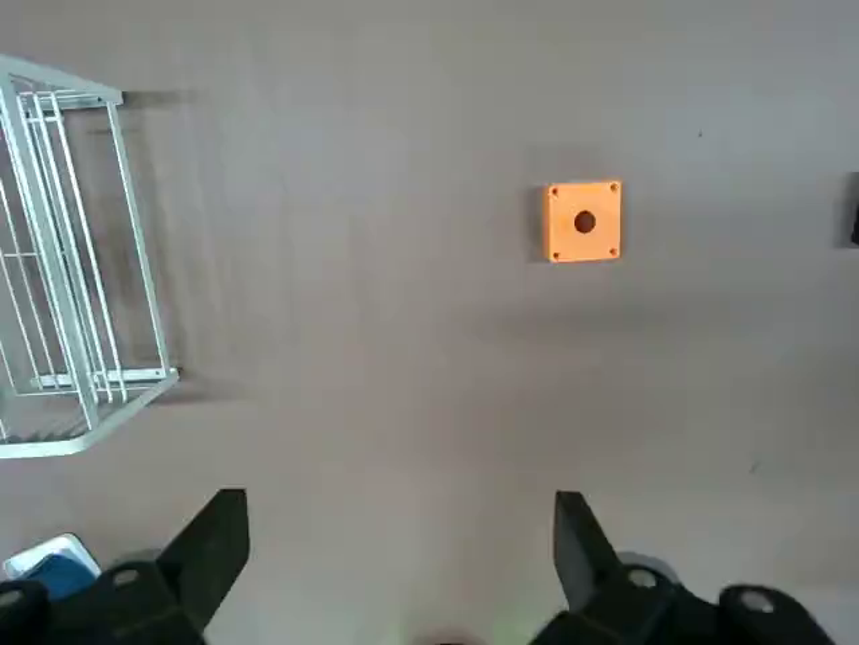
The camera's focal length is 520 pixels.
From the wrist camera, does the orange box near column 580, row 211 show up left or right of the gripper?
right
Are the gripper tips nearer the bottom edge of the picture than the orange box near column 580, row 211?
yes
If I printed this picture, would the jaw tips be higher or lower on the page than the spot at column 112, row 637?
higher
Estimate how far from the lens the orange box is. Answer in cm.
52.2
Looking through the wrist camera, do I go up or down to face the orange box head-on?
up
